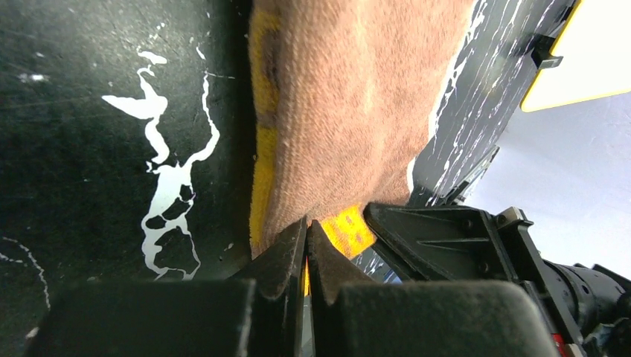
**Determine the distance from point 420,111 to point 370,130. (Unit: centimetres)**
~5.0 cm

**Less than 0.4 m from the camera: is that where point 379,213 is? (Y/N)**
Y.

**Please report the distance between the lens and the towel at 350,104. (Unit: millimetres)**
It's about 113 mm away.

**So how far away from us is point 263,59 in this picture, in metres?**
0.086 m or so.

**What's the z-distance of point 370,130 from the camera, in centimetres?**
14.3 cm or so.

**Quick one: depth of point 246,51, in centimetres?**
About 8.6 cm.

